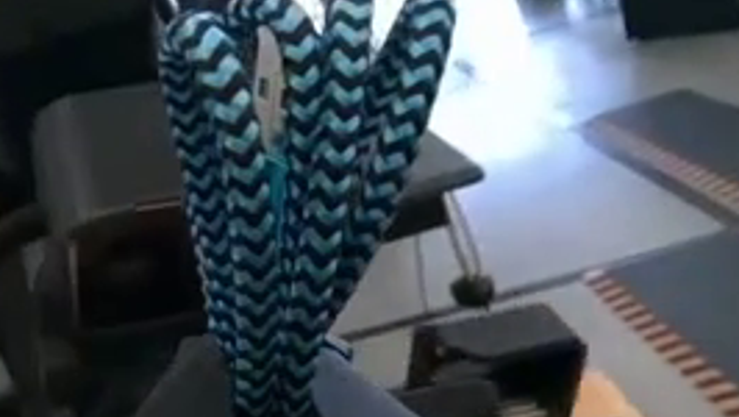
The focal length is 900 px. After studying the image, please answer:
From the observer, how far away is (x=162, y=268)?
0.588 ft

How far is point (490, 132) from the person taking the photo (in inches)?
171.08

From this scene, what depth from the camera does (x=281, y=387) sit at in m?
0.086

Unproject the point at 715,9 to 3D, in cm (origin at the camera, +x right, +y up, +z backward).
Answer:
(161.1, 95.3, -476.7)

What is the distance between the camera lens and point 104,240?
17.2cm

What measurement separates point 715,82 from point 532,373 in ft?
13.903

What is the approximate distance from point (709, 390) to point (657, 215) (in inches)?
39.62

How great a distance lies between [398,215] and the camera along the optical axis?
0.949 meters

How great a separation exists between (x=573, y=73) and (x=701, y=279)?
2387 mm

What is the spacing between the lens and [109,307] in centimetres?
18.0

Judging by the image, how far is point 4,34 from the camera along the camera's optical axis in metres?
0.200

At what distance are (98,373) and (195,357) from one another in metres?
0.104

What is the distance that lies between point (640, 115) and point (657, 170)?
636 mm

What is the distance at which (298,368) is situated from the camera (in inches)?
3.36

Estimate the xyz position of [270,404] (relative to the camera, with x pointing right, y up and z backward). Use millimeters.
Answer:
(-10, -19, -86)

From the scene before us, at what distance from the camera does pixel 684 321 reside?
2.468m

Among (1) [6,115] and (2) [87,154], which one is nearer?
(2) [87,154]

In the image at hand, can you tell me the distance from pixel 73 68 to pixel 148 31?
2.0 centimetres

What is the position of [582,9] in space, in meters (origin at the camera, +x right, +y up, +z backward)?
(1.172, 1.139, -5.545)
